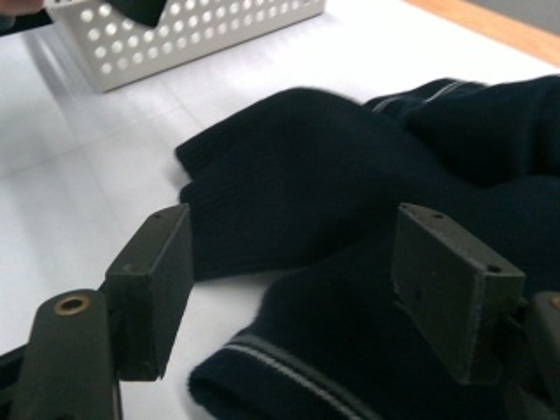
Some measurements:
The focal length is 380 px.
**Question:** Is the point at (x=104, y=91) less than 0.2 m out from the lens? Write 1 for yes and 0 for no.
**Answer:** 0

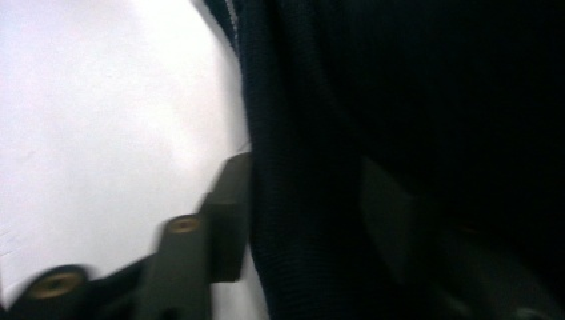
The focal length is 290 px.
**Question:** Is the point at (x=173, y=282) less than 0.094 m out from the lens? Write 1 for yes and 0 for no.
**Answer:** 1

